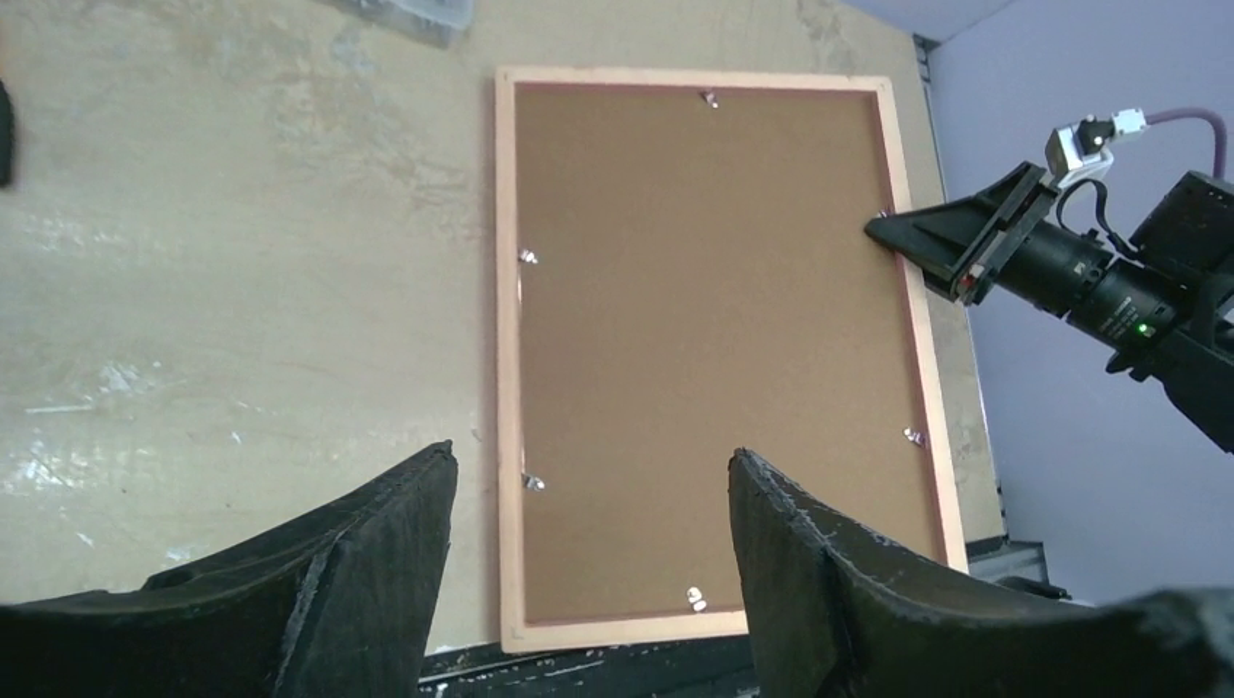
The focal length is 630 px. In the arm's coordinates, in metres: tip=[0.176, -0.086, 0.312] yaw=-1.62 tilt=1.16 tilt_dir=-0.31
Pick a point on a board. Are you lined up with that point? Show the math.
Board: pixel (713, 320)
Where the gripper would land if lowered vertically: (371, 492)
Gap right in the image: about 0.224 m
Gap up in the image: about 0.130 m
Image right, in the arm's axes = (cos(yaw), sin(yaw)) = (cos(-1.62), sin(-1.62)) = (-0.049, -0.999)
Image up, in the arm's axes = (-sin(yaw), cos(yaw)) = (0.999, -0.049)
Move = gap right * image right + gap up * image up = 0.224 * (-0.049, -0.999) + 0.130 * (0.999, -0.049) = (0.119, -0.230) m
New position = tip + move = (0.176, -0.086) + (0.119, -0.230) = (0.295, -0.316) m
Length of the move = sqrt(0.119^2 + (-0.230)^2) = 0.259 m
Lined up (within 0.02 m)? 0.259 >= 0.02, so no
